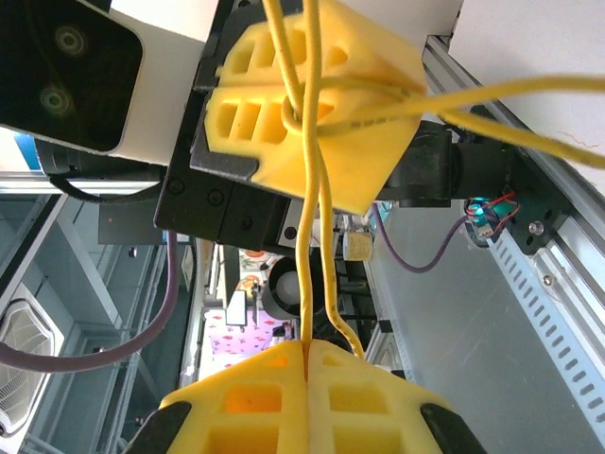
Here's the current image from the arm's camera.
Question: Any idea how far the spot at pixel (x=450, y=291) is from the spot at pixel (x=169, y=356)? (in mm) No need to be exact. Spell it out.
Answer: five thousand seventy-two millimetres

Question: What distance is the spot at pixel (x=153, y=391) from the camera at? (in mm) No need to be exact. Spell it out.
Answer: four thousand seven hundred fifty-six millimetres

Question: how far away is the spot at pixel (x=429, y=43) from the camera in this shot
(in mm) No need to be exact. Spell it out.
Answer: six hundred five millimetres

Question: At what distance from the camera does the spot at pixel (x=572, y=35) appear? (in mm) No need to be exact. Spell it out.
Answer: three hundred twenty-two millimetres

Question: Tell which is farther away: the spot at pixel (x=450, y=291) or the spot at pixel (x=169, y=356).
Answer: the spot at pixel (x=169, y=356)

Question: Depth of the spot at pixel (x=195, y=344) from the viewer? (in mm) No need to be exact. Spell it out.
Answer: four thousand six hundred thirty-eight millimetres

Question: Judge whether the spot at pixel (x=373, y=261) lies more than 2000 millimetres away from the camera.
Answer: no

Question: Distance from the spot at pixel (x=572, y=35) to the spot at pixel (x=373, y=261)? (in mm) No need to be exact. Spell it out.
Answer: six hundred fifty-three millimetres

